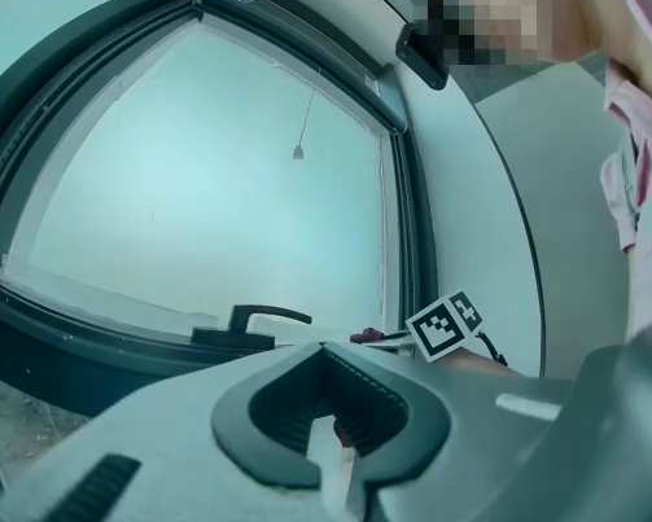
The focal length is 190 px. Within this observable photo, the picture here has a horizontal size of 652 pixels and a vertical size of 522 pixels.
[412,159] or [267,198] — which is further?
[412,159]

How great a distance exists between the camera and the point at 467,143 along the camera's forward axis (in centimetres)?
51.4

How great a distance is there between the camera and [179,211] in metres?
0.251

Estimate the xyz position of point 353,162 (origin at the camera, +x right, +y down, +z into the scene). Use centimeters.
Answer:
(8.4, -29.5, 54.5)

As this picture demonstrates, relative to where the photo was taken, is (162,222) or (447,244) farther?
(447,244)

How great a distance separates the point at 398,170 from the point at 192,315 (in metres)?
0.679

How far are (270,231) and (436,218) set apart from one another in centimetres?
49.8

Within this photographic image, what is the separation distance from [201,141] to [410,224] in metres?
0.543

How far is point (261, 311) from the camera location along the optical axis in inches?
10.92

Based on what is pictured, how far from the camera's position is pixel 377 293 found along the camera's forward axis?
1.697ft

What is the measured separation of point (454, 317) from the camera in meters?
0.217

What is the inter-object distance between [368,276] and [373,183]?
0.308 m

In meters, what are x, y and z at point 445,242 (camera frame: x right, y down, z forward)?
(0.349, -0.050, 0.527)

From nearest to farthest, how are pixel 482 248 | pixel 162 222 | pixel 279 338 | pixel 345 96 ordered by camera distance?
pixel 162 222
pixel 279 338
pixel 482 248
pixel 345 96

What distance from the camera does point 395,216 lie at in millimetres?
565

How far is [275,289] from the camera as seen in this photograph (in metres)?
0.337

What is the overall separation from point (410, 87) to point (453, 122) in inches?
15.23

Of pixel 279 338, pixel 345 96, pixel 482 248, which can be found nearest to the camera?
pixel 279 338

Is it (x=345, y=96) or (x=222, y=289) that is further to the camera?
(x=345, y=96)

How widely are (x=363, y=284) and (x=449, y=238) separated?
0.292m

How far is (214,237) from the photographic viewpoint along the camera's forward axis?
0.927ft

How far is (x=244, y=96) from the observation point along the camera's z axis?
0.343 meters

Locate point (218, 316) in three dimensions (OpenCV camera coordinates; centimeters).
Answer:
(-16.1, 8.6, 26.8)
